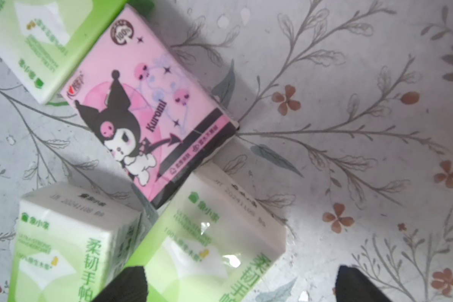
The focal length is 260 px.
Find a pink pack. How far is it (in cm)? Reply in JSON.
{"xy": [145, 107], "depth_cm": 11.5}
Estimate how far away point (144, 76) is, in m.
0.115
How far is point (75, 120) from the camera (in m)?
0.153
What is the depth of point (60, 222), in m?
0.127
